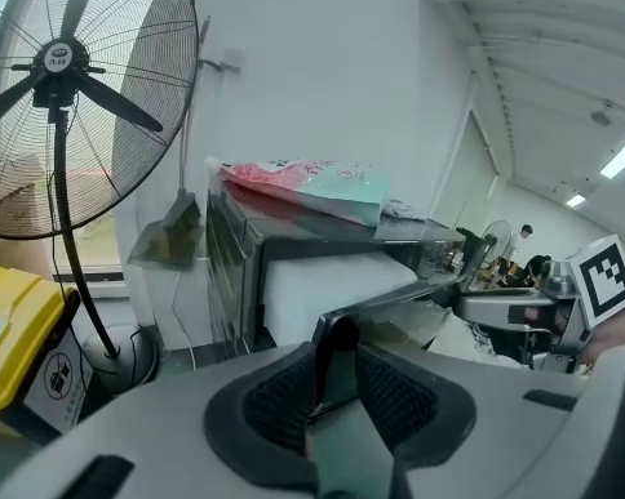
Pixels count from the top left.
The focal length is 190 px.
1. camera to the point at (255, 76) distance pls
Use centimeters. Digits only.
59
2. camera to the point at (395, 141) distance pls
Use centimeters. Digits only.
112
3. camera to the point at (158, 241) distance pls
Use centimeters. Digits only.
60
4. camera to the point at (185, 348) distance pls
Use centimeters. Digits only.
81
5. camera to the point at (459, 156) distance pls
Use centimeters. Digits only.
197
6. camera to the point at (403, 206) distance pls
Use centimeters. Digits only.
42
